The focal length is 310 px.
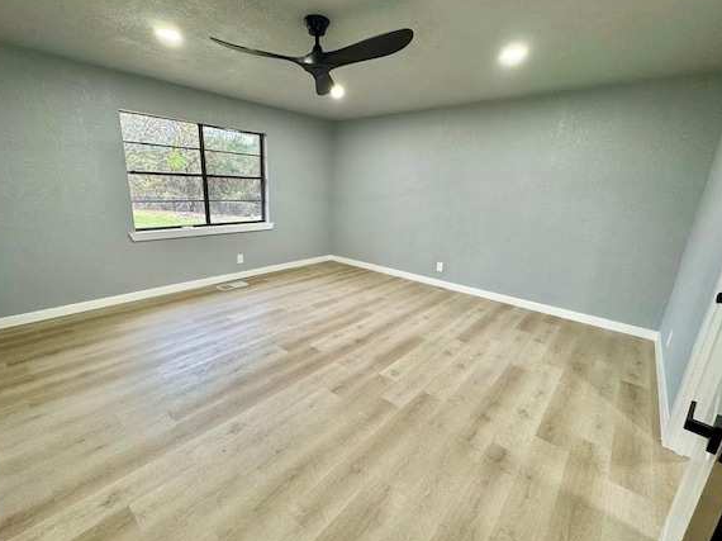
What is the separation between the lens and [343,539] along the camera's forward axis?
1.22 metres

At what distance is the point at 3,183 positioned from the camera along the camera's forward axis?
256 cm

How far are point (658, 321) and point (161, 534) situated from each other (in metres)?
4.14

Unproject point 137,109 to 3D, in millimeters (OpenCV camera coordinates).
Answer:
(-2339, -1677, 3175)

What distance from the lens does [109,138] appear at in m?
3.04

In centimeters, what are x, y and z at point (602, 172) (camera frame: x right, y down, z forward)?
(236, -96, 320)

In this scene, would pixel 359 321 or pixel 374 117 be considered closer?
pixel 359 321

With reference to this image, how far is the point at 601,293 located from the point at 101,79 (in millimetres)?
5418

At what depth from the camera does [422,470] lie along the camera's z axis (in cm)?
156

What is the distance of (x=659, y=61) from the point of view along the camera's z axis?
2.49 m

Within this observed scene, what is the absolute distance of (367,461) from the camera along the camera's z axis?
1583mm

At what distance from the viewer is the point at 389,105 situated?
13.4 feet

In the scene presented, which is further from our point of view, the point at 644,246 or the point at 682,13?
the point at 644,246

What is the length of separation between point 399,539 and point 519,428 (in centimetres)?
101

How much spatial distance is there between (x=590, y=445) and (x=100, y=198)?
446cm

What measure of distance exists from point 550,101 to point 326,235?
11.9 feet

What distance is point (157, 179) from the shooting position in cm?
349

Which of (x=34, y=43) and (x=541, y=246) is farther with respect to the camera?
(x=541, y=246)

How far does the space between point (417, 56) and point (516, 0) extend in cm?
90

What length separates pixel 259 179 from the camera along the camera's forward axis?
4.53 metres

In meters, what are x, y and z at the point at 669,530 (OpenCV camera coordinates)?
(0.90, 0.76, 0.95)

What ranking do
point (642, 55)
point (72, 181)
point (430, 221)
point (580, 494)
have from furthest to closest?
1. point (430, 221)
2. point (72, 181)
3. point (642, 55)
4. point (580, 494)

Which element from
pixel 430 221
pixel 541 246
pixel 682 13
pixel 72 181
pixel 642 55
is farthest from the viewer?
pixel 430 221
